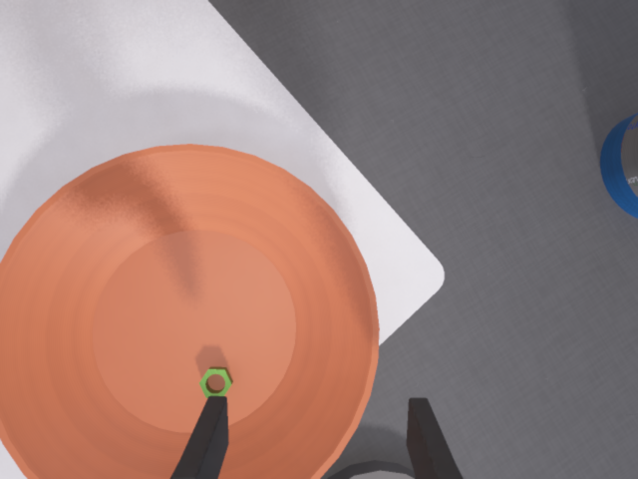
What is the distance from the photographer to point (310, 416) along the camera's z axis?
197mm

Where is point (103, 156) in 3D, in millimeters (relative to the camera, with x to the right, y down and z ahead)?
(-107, -41, 215)

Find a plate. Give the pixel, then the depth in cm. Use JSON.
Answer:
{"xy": [177, 307], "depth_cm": 20.7}

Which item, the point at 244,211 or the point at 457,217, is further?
the point at 457,217

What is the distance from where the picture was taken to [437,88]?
234 mm

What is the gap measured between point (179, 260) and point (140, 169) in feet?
0.15

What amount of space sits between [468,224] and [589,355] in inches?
3.67

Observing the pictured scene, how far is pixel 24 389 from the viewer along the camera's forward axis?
184mm

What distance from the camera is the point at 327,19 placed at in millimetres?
233

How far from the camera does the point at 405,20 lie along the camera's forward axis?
237mm

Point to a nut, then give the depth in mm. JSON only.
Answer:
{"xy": [207, 388], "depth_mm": 199}

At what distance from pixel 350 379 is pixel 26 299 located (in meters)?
0.15

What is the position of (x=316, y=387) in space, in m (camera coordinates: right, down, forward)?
(-0.001, 0.069, 0.201)

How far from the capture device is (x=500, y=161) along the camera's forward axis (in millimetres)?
233

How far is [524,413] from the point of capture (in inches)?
8.67

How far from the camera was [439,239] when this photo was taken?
8.89 inches

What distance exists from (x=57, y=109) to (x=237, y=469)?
7.59 inches

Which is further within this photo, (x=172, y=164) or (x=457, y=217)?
(x=457, y=217)
